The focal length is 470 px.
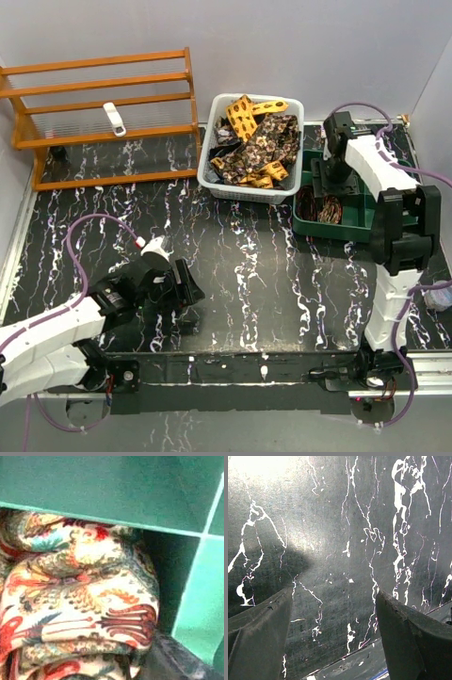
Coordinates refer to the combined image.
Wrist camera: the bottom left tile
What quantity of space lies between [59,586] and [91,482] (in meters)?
0.031

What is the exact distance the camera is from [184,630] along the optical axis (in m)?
0.235

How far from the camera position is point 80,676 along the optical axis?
137mm

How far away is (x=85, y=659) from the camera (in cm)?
13.6

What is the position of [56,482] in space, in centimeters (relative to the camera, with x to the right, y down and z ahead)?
(-1.6, -2.4, 12.9)

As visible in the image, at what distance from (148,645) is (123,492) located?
0.044 metres

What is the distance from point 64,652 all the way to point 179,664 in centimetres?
3.8

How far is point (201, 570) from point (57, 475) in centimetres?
10.2

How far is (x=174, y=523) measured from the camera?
0.124m

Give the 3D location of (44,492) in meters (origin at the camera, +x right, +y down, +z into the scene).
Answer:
(-0.018, -0.020, 0.123)

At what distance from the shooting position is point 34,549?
0.133m

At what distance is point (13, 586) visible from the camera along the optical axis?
13.2 cm

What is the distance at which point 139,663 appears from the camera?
5.56 inches

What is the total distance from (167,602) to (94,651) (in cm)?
2.9

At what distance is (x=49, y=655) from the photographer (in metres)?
0.133

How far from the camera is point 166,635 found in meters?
0.136

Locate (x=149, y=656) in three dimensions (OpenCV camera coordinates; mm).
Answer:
(10, 25, 131)
